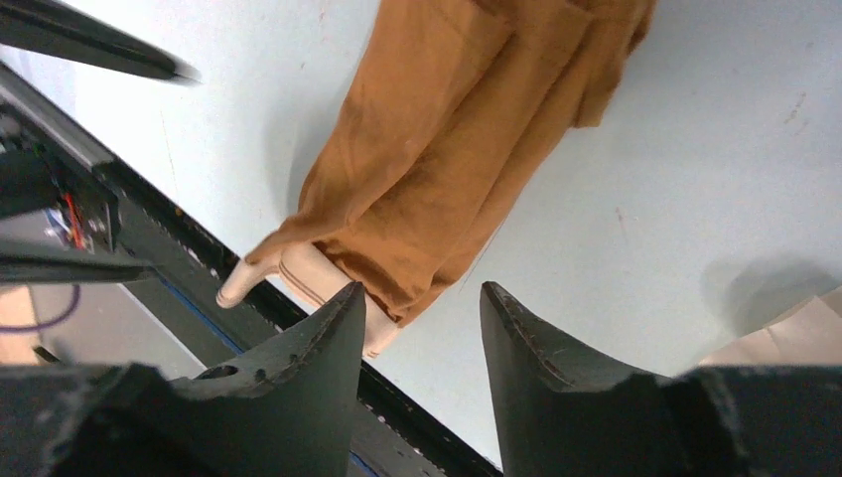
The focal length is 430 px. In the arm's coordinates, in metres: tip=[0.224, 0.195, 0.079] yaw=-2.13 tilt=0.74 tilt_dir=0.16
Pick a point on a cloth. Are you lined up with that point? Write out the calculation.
Cloth: at (487, 74)
Spot straight below the gripper: (485, 243)
Gap right in the picture: about 0.005 m
Gap up in the picture: about 0.071 m
Picture right, in the arm's axes = (cos(yaw), sin(yaw)) = (cos(-2.13), sin(-2.13)) = (-0.531, -0.848)
Picture up, in the arm's axes = (-sin(yaw), cos(yaw)) = (0.848, -0.531)
Move = gap right * picture right + gap up * picture up = 0.005 * (-0.531, -0.848) + 0.071 * (0.848, -0.531) = (0.058, -0.042) m
Target = tip + move = (0.224, 0.195) + (0.058, -0.042) = (0.282, 0.153) m
Length of the move = sqrt(0.058^2 + (-0.042)^2) = 0.072 m
Lined up (within 0.02 m)? 0.072 >= 0.02, so no
